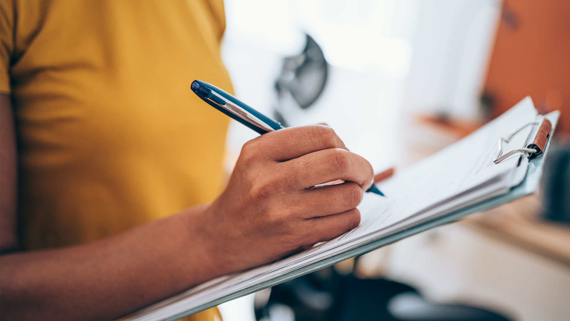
distance camera to the pen clip located at column 240, row 112 - 0.24 meters
the stack of paper located at column 395, row 209 camera range - 0.23 meters
deeper object, the point at column 24, row 51 vs the blue pen located at column 242, row 112 - the point at column 24, row 51
camera-nearest of the point at column 144, row 80 and the point at column 4, row 163 - the point at column 4, row 163
